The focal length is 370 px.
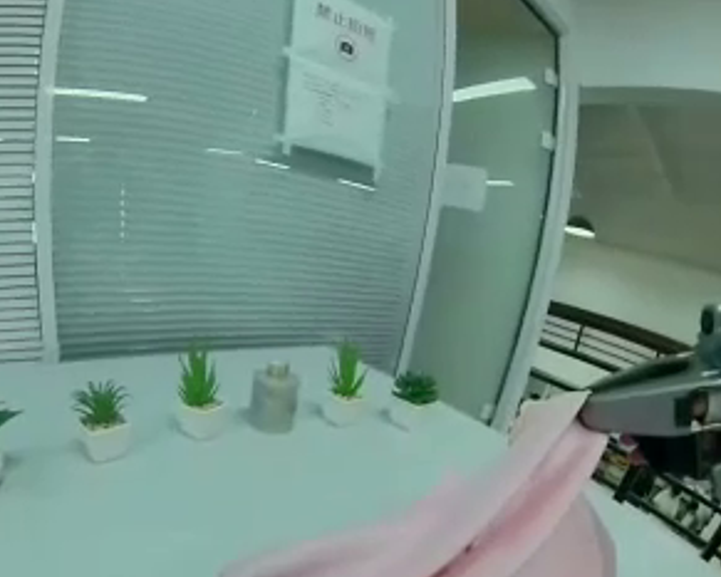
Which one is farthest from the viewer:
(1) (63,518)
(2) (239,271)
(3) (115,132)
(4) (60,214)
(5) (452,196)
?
(5) (452,196)

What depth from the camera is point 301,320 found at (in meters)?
1.061

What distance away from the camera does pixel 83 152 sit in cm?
63.7

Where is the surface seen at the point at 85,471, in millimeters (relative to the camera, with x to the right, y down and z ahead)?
(-284, 183, 286)

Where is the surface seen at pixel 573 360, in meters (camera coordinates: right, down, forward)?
(1.222, 0.335, 2.144)

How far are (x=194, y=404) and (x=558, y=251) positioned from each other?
2.059 meters

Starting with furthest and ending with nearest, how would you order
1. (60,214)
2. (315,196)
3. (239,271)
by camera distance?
(315,196) → (239,271) → (60,214)

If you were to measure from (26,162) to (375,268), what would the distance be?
3.143 ft

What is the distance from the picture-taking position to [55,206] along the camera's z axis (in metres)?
0.608

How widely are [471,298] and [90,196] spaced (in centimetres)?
156.5

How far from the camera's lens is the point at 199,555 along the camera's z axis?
8.98 inches

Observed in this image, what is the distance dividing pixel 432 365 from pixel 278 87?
126.7 centimetres

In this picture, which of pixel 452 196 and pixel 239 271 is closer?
pixel 239 271

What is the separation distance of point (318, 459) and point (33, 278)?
0.663 m

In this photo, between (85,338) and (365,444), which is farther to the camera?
(85,338)

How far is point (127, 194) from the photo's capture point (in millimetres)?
710

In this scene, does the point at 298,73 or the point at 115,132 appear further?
the point at 298,73

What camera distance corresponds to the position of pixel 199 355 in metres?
0.430

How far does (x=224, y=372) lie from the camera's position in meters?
0.681

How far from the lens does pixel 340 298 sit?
1147mm

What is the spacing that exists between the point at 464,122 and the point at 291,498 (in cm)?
161.5

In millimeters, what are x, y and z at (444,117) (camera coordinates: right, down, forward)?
(291, -564, 1318)

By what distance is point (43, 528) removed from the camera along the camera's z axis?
192 millimetres
